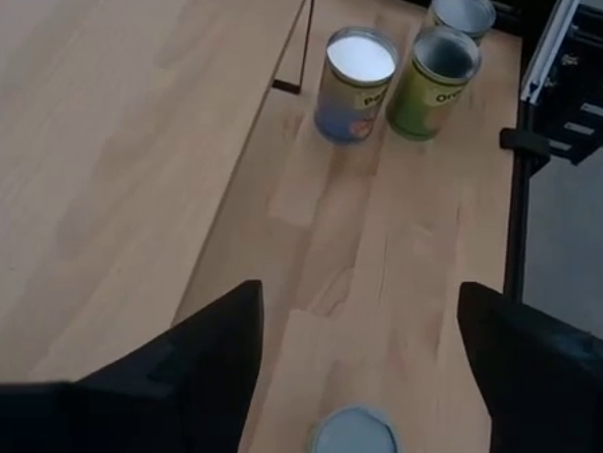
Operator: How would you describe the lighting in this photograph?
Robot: Rather dim and uneven
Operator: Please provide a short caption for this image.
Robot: Gripper above a wooden surface with cans
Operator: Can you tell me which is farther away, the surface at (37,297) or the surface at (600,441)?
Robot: the surface at (37,297)
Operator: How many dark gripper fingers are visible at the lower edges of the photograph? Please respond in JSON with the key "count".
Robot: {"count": 2}
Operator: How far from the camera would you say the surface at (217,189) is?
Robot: roughly 27.1cm
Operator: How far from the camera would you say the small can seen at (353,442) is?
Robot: roughly 31.1cm
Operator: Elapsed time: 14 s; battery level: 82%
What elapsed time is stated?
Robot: The stated elapsed time is 14 seconds.
